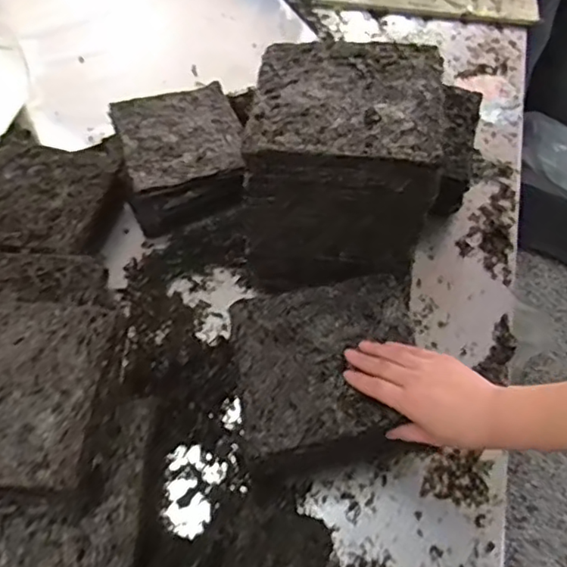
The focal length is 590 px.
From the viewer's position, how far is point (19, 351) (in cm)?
62.6

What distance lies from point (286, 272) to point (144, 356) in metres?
0.211

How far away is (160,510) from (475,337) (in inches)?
17.51

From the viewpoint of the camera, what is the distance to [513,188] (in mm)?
933

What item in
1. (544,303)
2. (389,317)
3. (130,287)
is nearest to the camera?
(389,317)

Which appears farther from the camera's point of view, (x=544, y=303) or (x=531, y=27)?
(x=544, y=303)

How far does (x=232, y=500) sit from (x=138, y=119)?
0.561 m

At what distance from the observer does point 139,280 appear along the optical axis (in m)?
0.836

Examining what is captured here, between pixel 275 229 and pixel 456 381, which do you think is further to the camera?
pixel 275 229

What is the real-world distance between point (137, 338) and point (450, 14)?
90.7 cm

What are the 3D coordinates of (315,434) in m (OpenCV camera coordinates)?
(0.032, 0.148, 0.613)

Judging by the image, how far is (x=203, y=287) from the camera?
83.6 centimetres

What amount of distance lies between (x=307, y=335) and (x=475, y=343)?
0.262 metres

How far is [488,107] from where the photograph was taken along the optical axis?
3.375 ft

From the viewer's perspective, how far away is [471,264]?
2.833 feet

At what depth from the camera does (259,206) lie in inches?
26.07

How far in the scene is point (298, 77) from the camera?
63.7 centimetres

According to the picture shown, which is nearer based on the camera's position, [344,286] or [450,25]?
[344,286]

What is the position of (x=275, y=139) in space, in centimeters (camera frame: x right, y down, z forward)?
(-0.8, -14.8, 59.2)

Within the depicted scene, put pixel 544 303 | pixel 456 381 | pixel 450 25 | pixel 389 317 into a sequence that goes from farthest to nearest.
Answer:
pixel 544 303, pixel 450 25, pixel 389 317, pixel 456 381

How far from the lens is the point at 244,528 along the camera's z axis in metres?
0.663

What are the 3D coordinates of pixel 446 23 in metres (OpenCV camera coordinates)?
(0.334, -0.534, 1.155)

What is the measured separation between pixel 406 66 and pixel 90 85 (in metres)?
0.685
